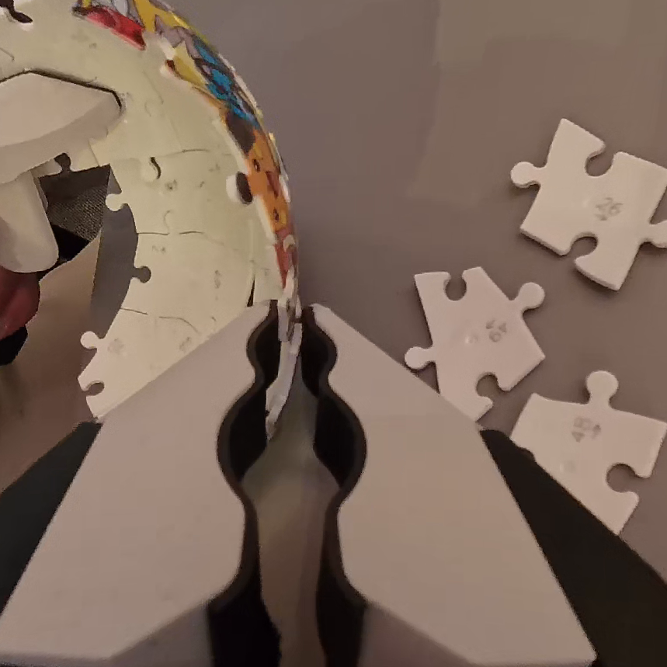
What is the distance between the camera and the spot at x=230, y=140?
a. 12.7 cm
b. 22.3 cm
a
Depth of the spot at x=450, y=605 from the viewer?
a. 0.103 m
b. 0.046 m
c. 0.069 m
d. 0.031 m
c
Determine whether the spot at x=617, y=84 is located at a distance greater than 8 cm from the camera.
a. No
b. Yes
b
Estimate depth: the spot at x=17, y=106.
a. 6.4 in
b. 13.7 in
a
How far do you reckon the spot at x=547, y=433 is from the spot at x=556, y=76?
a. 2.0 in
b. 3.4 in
b
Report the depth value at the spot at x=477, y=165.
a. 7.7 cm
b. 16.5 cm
b
